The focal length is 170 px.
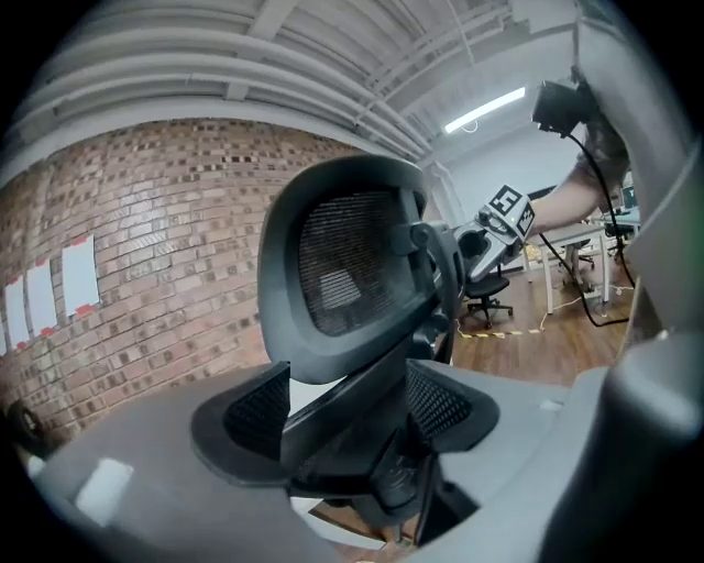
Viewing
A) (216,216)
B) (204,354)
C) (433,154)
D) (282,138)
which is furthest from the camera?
(433,154)

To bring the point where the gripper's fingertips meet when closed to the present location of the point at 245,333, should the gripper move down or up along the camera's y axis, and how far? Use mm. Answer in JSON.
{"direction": "down", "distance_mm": 178}

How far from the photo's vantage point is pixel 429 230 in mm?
146

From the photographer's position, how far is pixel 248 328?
655mm

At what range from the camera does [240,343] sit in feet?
2.032

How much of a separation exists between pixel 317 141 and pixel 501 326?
2.487 meters

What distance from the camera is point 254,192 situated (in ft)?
2.509

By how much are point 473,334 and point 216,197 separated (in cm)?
229.1

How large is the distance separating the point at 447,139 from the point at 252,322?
11.228 ft

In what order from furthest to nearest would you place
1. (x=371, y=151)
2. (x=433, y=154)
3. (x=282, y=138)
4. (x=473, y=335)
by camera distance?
(x=433, y=154) > (x=371, y=151) > (x=473, y=335) > (x=282, y=138)

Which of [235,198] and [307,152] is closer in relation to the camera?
[235,198]

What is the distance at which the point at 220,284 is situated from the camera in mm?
608

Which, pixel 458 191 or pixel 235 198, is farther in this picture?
pixel 458 191

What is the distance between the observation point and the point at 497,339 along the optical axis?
1.205 m

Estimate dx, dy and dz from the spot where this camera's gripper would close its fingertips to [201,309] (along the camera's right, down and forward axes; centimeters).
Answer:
(-62.2, 6.1, 42.9)

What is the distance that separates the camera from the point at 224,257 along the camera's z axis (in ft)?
2.081

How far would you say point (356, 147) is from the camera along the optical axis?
152.1 cm

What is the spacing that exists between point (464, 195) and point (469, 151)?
83.1 centimetres

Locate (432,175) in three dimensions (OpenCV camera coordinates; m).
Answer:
(1.484, -1.943, 2.531)

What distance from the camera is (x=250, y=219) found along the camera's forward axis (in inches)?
28.92

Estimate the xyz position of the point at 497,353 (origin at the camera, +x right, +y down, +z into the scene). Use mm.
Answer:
(1239, 610, 1063)

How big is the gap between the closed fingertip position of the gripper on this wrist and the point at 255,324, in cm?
73.7

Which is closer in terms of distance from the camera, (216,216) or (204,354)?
(204,354)

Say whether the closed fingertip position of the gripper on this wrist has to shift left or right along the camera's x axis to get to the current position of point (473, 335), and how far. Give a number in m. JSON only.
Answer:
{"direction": "right", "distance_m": 1.233}

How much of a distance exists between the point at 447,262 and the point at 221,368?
2.758 feet

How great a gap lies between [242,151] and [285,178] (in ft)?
1.062

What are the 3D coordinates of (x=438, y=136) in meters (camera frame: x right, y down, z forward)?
(1.422, -2.376, 1.999)
